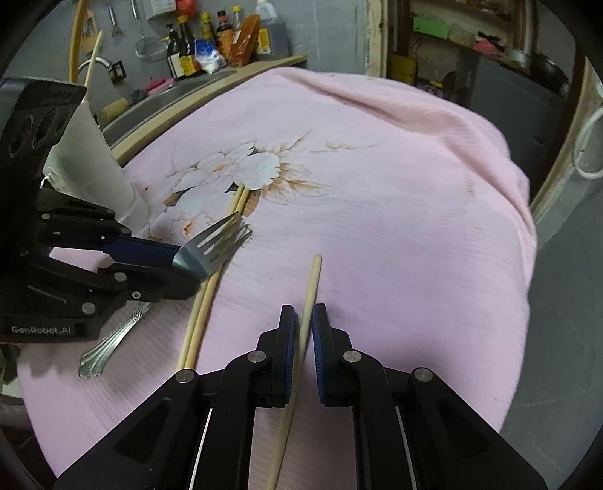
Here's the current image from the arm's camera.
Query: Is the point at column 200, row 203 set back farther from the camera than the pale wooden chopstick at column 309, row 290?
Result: Yep.
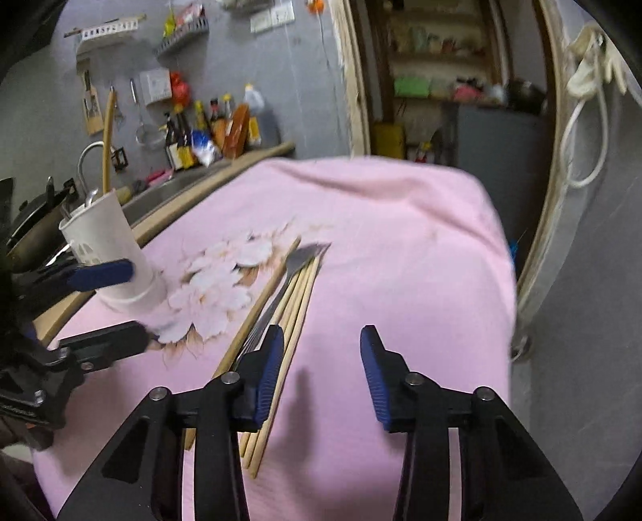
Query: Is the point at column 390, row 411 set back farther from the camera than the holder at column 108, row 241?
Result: Nope.
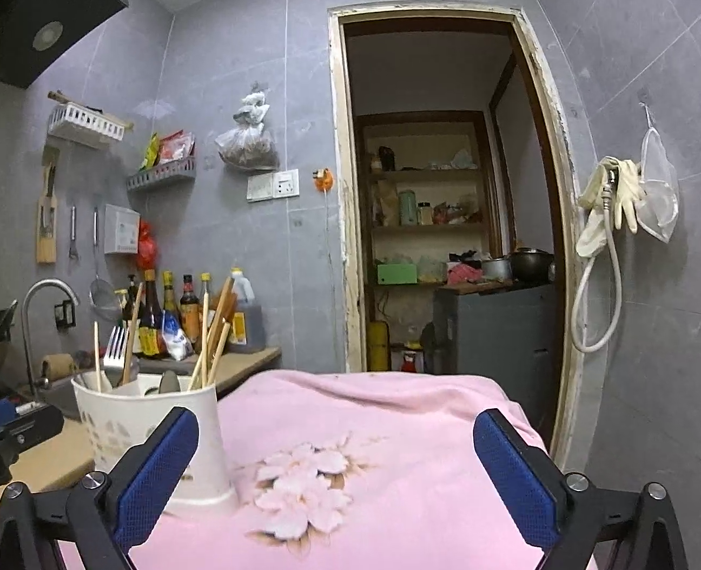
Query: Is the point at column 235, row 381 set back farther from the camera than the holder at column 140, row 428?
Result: Yep.
